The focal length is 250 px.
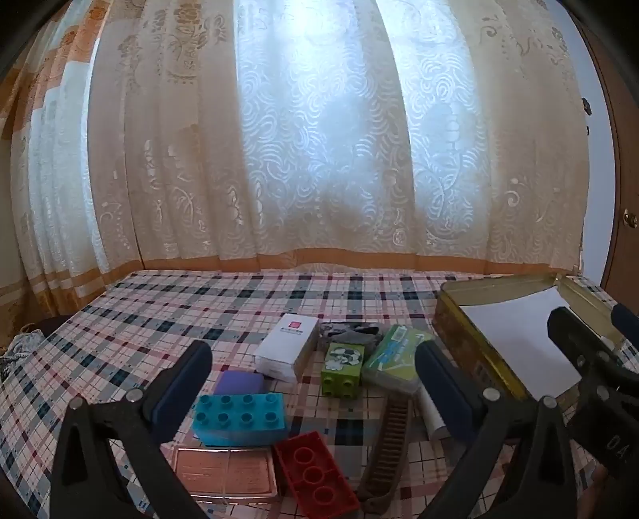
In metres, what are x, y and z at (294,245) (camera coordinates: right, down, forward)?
(-0.030, -0.045, 0.396)

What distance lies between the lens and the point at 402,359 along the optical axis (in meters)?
0.190

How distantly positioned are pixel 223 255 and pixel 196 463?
1.200 feet

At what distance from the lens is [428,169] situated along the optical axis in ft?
0.879

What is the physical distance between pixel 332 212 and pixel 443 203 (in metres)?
0.159

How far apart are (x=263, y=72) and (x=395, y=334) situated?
0.364 meters

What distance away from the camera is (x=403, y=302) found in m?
0.320

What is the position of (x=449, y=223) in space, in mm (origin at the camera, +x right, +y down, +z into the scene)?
(188, -69, 294)

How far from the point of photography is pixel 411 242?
1.120ft

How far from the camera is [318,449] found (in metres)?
0.126

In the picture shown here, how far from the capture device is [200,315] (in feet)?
1.037

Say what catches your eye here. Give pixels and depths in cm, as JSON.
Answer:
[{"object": "patterned curtain", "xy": [320, 140], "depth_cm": 27.7}, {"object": "green pack", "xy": [395, 357], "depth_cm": 19.3}, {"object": "brown comb", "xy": [387, 439], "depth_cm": 13.0}, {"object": "teal brick", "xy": [240, 415], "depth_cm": 13.2}, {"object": "plaid cloth", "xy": [160, 311], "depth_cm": 32.6}, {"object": "red brick", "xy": [316, 479], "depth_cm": 10.8}]

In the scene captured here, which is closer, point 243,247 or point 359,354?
point 359,354

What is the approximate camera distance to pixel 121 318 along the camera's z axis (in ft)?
1.006

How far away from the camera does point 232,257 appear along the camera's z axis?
42.7 centimetres

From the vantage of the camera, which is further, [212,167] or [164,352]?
[212,167]

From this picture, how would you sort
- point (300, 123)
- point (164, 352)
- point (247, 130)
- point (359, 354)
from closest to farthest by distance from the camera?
point (359, 354) → point (164, 352) → point (300, 123) → point (247, 130)

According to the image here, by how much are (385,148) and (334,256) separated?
188 millimetres
